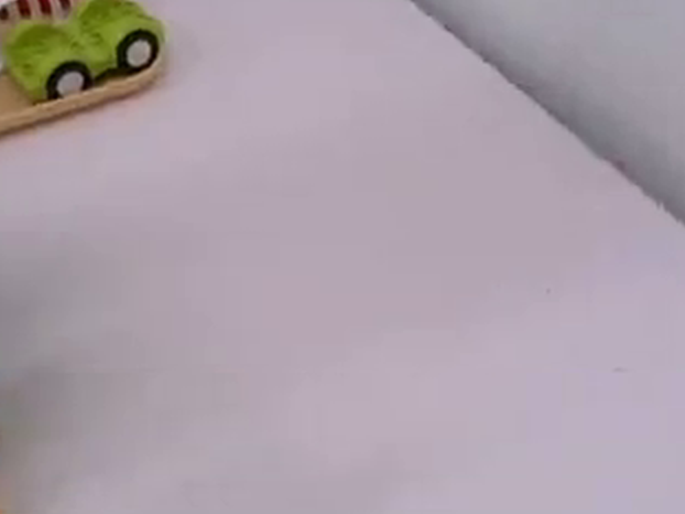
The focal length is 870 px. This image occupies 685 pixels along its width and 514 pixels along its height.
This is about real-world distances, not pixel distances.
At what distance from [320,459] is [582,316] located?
0.480ft

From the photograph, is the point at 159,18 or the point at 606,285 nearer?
the point at 606,285

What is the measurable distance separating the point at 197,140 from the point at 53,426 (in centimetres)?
20.4

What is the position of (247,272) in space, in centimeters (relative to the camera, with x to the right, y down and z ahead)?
(-4.8, 0.8, 43.1)

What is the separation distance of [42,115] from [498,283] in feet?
0.92

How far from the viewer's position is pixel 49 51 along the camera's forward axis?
51.8 cm

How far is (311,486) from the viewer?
35.1 cm

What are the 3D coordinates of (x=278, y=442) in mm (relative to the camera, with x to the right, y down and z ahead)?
(-27, 79, 365)

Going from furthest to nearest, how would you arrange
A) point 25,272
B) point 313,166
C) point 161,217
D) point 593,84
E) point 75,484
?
1. point 593,84
2. point 313,166
3. point 161,217
4. point 25,272
5. point 75,484

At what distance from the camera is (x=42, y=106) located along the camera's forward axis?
1.640ft

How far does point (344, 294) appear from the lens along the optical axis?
42.5cm

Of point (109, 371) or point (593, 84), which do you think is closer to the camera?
point (109, 371)

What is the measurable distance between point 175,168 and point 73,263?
0.285ft

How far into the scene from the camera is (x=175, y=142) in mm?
501

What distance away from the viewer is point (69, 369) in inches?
15.13

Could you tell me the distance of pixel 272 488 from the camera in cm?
34.9

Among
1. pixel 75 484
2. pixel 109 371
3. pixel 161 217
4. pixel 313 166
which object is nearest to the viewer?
pixel 75 484

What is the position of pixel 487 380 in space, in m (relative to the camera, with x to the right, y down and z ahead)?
(0.063, 0.055, 0.393)

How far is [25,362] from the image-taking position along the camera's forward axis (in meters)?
0.39

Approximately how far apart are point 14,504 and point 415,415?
17.4cm

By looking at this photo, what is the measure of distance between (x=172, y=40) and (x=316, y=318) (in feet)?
0.84

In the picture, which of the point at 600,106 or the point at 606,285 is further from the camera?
the point at 600,106

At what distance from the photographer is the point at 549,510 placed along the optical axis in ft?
1.15
